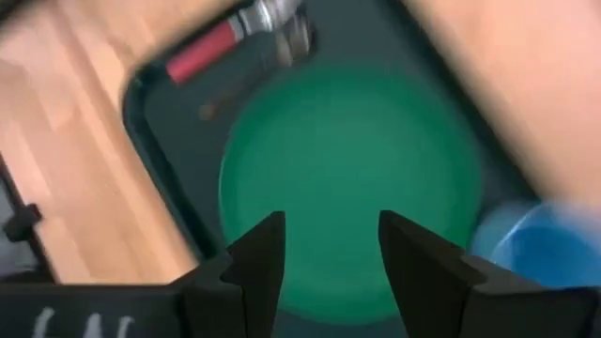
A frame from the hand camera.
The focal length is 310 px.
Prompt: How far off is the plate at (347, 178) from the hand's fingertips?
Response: 226 millimeters

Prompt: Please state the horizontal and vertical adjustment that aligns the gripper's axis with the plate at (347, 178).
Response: right by 39 millimeters, down by 70 millimeters

